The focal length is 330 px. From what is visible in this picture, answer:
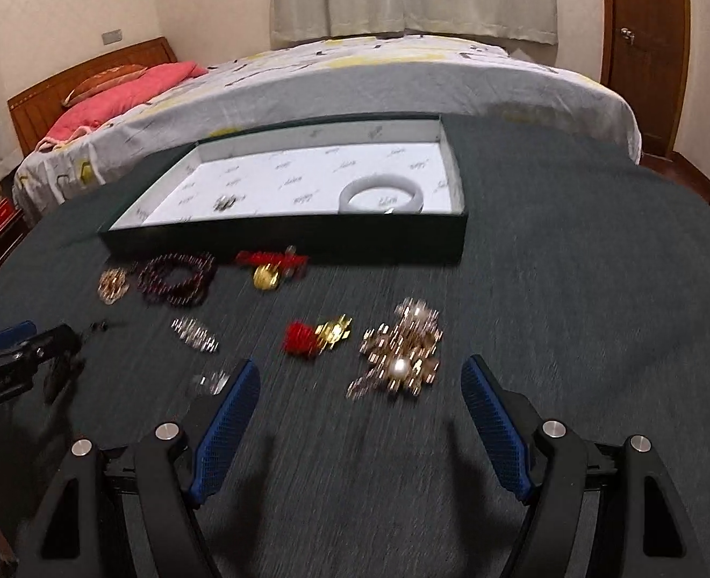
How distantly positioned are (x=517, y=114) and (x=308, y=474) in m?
0.599

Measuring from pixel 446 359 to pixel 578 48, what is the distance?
2219mm

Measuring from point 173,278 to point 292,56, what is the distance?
1.142m

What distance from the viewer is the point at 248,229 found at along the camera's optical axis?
8.47 inches

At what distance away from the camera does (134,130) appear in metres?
0.622

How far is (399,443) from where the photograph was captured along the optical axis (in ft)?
0.438

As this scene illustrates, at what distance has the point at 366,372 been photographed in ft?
0.530

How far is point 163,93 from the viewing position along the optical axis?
1110 mm

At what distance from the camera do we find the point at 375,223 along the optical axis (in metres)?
0.199

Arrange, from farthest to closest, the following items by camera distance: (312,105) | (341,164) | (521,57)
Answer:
1. (521,57)
2. (312,105)
3. (341,164)

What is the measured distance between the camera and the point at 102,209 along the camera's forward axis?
36.8 centimetres

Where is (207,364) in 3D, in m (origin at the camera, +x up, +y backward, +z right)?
(-0.044, -0.175, -0.085)

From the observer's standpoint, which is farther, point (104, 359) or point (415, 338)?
point (104, 359)

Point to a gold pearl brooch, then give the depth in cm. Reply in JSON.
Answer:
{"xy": [402, 354], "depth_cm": 15.3}

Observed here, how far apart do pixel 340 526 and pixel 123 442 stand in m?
0.130

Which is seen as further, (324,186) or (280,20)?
(280,20)

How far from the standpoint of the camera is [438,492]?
11.5 cm

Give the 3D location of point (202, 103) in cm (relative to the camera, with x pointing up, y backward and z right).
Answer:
(39.5, -57.2, -33.0)

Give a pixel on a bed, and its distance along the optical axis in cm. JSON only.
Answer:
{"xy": [357, 75], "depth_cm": 49.6}
